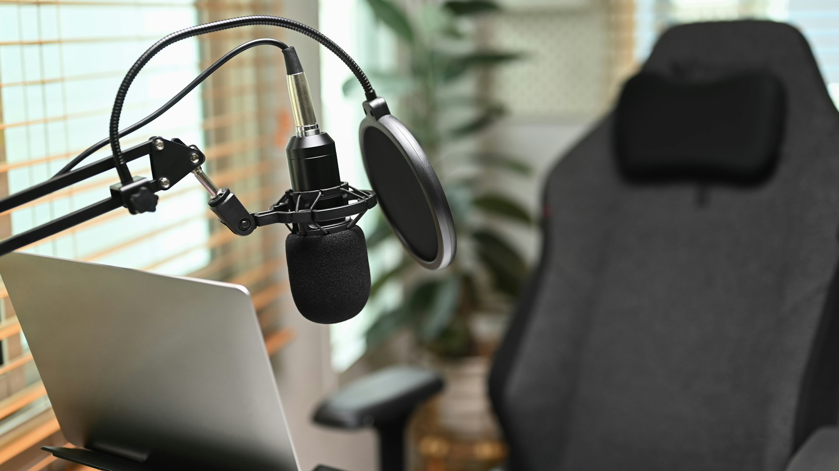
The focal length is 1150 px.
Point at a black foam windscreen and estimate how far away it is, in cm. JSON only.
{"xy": [329, 274], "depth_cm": 95.9}
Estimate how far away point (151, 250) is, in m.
1.67
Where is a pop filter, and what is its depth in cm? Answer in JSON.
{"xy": [407, 187], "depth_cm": 99.9}
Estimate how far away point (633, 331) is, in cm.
178.1
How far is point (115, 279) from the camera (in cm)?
98.6
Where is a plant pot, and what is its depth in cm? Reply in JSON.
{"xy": [465, 399], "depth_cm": 254.5}
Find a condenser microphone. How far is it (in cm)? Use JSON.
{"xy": [323, 241], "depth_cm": 95.2}
